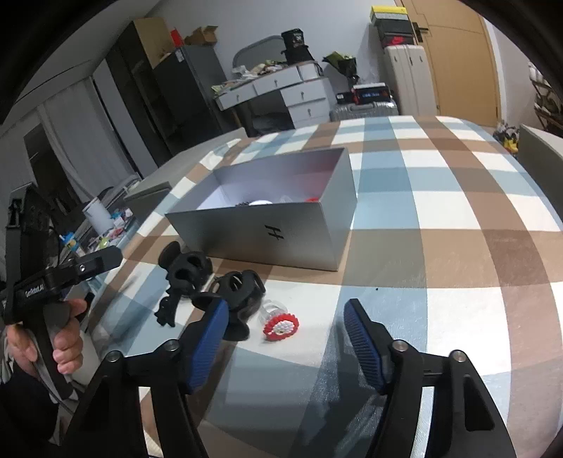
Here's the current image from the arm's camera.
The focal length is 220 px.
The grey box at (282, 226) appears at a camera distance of 153 millimetres.
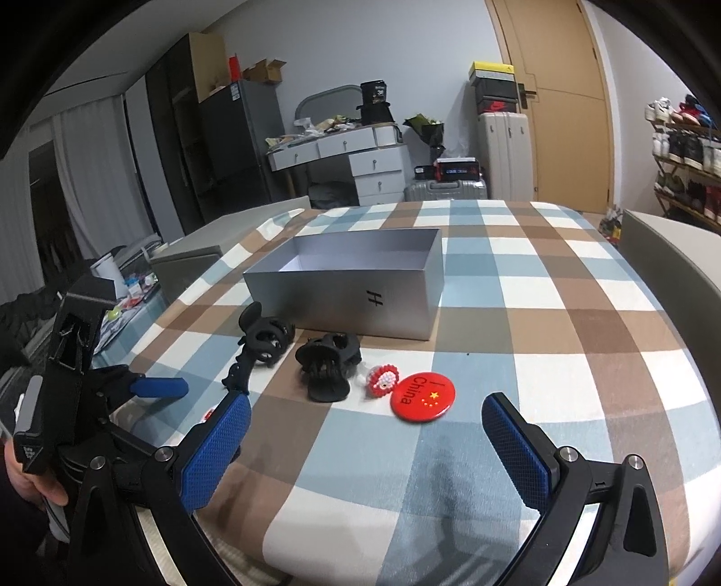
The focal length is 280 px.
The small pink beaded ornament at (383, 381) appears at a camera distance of 180 millimetres.
